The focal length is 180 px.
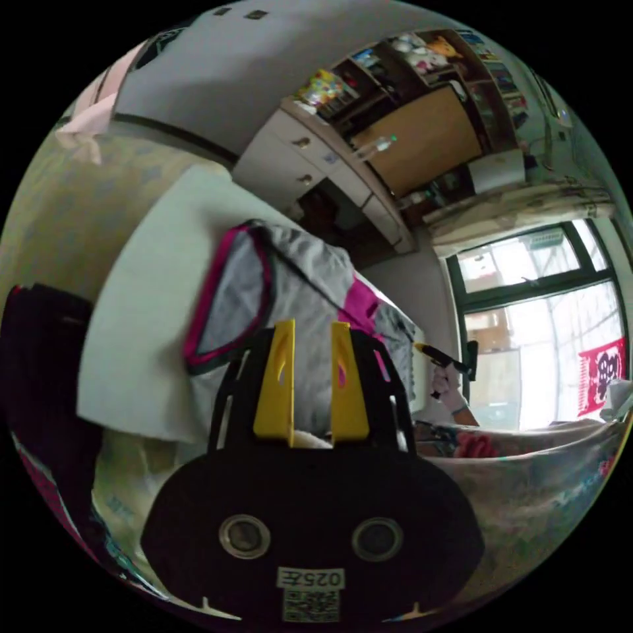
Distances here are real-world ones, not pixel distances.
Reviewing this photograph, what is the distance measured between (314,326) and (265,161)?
933mm

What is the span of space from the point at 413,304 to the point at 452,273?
0.56 meters

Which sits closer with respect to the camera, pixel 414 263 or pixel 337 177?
pixel 337 177

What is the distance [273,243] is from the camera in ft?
1.02

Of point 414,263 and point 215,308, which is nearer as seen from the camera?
point 215,308

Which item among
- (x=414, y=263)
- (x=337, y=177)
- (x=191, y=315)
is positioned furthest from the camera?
(x=414, y=263)

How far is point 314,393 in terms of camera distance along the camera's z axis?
37.0cm

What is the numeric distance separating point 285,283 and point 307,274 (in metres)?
0.05

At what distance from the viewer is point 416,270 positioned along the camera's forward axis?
1278mm

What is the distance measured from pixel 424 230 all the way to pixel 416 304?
0.65 meters

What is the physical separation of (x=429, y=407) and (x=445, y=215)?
135.0 cm

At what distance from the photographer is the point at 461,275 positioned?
1.26 meters

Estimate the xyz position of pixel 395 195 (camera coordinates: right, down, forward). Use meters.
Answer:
(0.538, -0.892, 1.034)

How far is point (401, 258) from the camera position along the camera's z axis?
54.84 inches

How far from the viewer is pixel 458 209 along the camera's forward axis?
0.93 metres

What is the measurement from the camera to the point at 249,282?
291 millimetres

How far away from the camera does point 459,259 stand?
1.32 metres

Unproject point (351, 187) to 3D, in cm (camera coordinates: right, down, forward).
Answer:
(18.1, -76.5, 86.1)

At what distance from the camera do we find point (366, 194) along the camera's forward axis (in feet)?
2.93

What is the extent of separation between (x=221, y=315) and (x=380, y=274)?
151.8 cm

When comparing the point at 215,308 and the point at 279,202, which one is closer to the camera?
the point at 215,308

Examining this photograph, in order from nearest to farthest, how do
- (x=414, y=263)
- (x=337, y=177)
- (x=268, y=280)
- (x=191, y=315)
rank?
1. (x=191, y=315)
2. (x=268, y=280)
3. (x=337, y=177)
4. (x=414, y=263)

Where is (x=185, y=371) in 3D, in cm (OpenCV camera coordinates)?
(-18.5, 6.7, 20.9)
